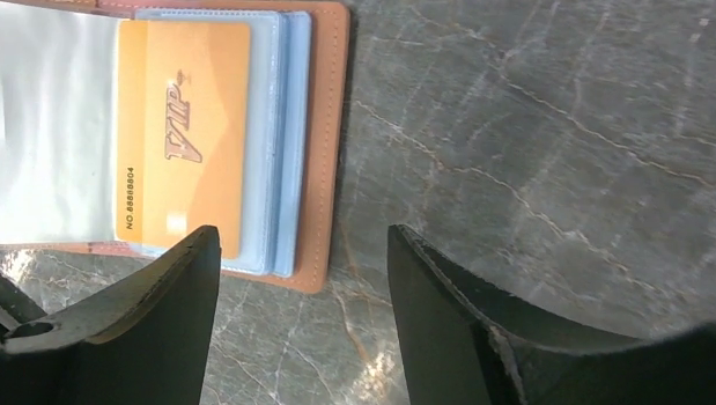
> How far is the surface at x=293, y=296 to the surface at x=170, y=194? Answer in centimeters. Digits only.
6.1
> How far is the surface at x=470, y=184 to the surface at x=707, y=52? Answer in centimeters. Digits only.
7.8
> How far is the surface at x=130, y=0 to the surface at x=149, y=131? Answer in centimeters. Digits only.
5.3
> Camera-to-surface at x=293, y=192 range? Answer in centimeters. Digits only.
17.7
